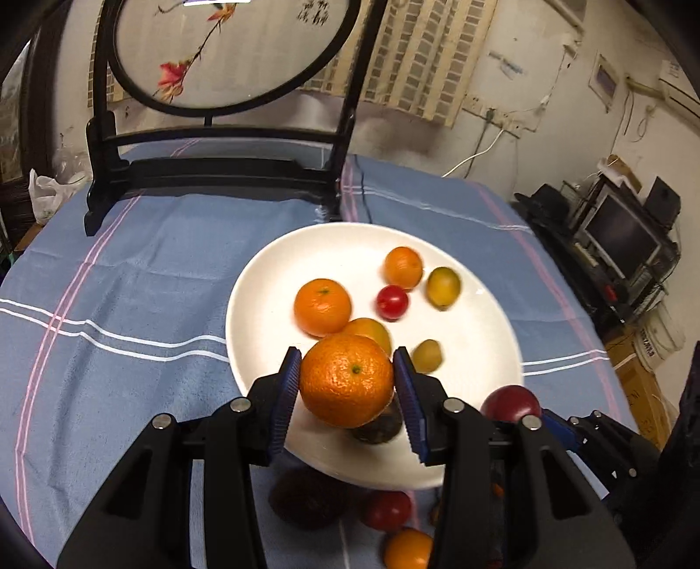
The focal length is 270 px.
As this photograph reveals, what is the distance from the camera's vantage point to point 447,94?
2.259 ft

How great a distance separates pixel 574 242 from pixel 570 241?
3.6 centimetres

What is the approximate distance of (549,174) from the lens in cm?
101.1

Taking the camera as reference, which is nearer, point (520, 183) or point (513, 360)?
point (513, 360)

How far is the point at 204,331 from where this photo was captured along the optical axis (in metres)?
0.184

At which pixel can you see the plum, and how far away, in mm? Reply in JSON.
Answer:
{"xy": [510, 403], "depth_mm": 114}

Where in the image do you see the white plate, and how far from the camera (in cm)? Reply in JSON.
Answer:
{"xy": [263, 307], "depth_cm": 20.8}

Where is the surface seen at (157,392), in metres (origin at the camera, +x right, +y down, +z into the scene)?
(-0.135, 0.075, 0.147)

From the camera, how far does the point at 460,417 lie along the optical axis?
69 mm

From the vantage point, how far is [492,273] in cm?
35.4

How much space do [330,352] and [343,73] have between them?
0.890 m

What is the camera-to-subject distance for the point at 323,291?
0.641 feet

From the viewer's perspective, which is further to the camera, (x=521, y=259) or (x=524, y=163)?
(x=524, y=163)

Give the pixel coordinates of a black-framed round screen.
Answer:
[219,53]

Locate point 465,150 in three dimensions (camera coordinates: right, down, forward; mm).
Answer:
(506, -584, 955)

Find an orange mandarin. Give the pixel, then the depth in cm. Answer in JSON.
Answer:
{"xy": [347, 380], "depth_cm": 10.4}

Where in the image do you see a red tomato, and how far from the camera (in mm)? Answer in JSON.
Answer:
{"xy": [387, 510], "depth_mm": 117}

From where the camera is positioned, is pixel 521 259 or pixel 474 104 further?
pixel 474 104

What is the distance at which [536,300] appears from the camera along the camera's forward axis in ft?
1.094

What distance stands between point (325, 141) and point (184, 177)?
0.191 m

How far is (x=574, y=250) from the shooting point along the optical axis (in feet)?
2.614

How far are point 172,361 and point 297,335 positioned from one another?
0.103 m
